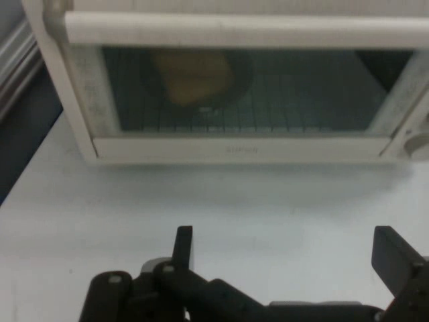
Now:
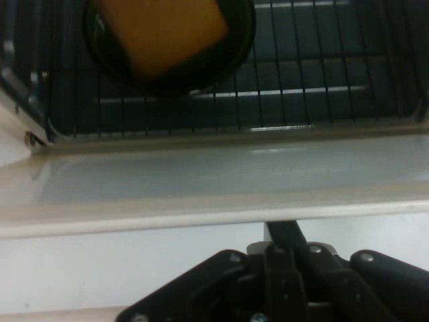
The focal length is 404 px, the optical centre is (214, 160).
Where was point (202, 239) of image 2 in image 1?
[213, 225]
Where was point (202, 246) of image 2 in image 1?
[212, 230]
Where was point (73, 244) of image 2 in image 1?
[113, 223]
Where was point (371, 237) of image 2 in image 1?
[344, 230]
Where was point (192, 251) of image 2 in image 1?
[205, 233]
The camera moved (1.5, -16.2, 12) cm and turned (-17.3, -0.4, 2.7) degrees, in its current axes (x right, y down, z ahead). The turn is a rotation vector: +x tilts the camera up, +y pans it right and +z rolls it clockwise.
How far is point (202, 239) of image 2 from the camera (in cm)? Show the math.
Same point in image 1: (213, 225)
Lens distortion: small
Corrected for the turn = (213, 225) rotated by (17.3, 0.4, -2.7) degrees = (216, 102)
Shift in y = 102 − 239 = -137 px
Pixels from centre = 102 − 160 = -58 px
Depth = (focal length × move down − pixels from centre × move ahead) ÷ shift = (404 × (-16.2) − (-58) × 12) ÷ (-137) = (-6544.8 − (-696)) ÷ (-137) = -5848.8 ÷ (-137) = 42.7 cm
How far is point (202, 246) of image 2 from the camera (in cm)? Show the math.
Same point in image 1: (212, 230)
Lens distortion: small
Corrected for the turn = (212, 230) rotated by (17.3, 0.4, -2.7) degrees = (215, 107)
Shift in y = 107 − 246 = -139 px
Pixels from centre = 107 − 160 = -53 px
Depth = (focal length × move down − pixels from centre × move ahead) ÷ shift = (404 × (-16.2) − (-53) × 12) ÷ (-139) = (-6544.8 − (-636)) ÷ (-139) = -5908.8 ÷ (-139) = 42.5 cm
